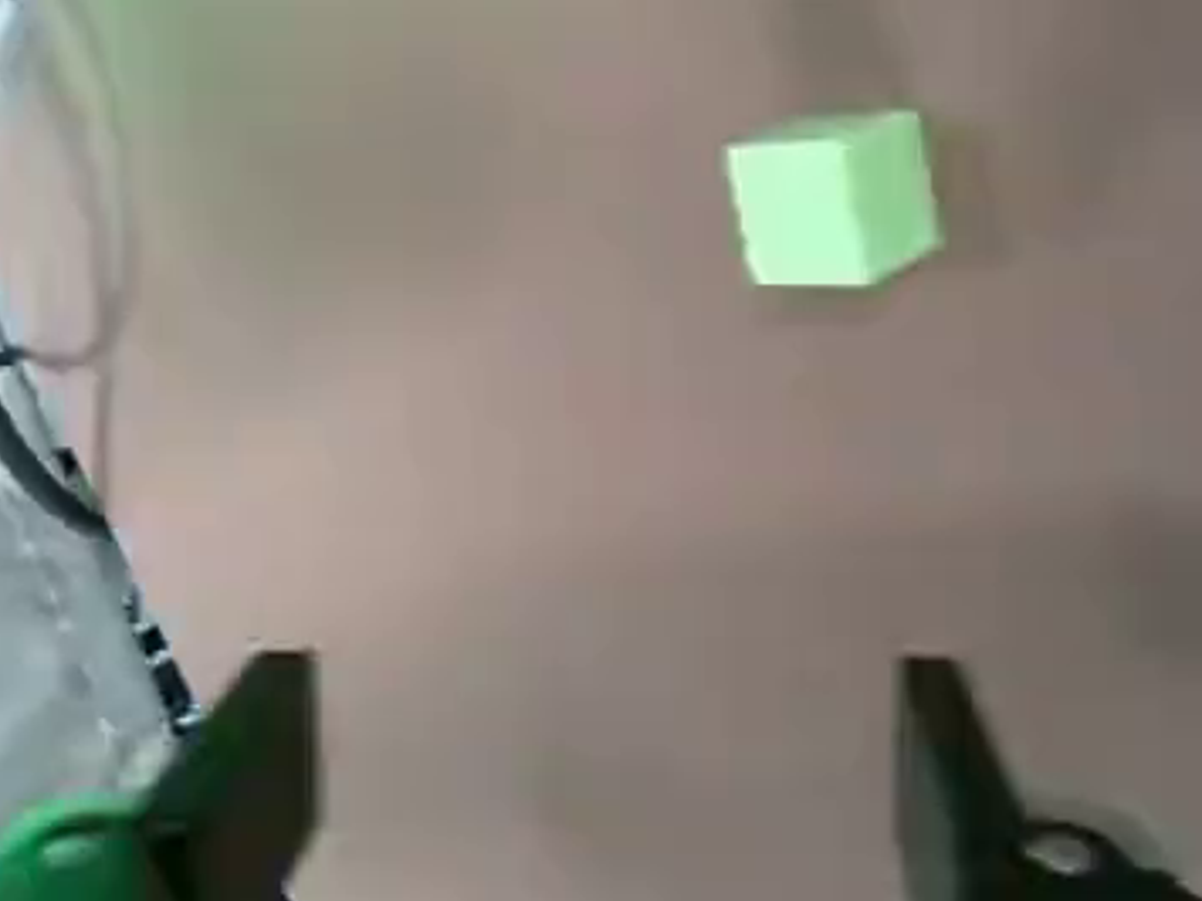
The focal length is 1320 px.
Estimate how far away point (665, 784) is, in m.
0.278
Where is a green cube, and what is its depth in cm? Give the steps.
Position in the image: (834, 198)
Edges: (735, 219), (932, 189)
Size in pixels = √((932 - 735)² + (219 - 189)²) = 199 px
Actual size ≈ 2.8 cm
Depth = focal length × actual size / size in pixels = 1320 × 2.8 / 199 = 18.6 cm
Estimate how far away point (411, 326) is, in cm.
28.8
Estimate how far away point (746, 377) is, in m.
0.222
